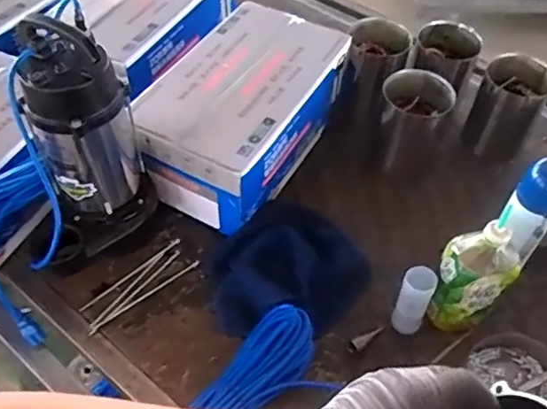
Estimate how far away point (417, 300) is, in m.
0.78
